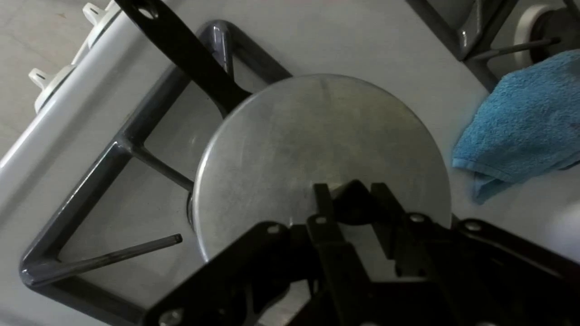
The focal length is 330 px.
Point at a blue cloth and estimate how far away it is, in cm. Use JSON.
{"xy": [521, 122], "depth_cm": 35.3}
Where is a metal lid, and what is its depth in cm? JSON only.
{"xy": [317, 135], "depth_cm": 18.1}
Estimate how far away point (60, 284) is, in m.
0.262
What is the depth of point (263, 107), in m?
0.176
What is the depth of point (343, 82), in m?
0.188
